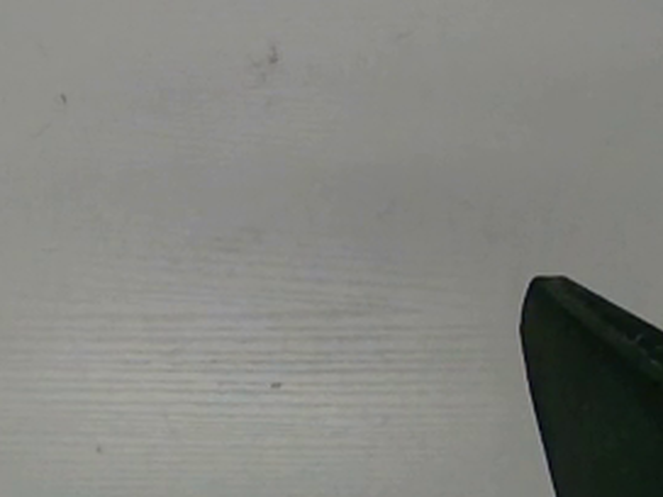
Prompt: Give me the depth of the spot at pixel (8, 215). No need to be exact.
Response: 40 cm.

Prompt: How far does the spot at pixel (661, 30) sit from the spot at pixel (8, 215)? No need to be exact.
Response: 30 cm.

Prompt: Could you estimate how far the spot at pixel (600, 157) is from the camera? No need to be exact.
Response: 42 cm.

Prompt: Estimate how far from the lens the spot at pixel (305, 25) is. No need to be exact.
Response: 43 cm.

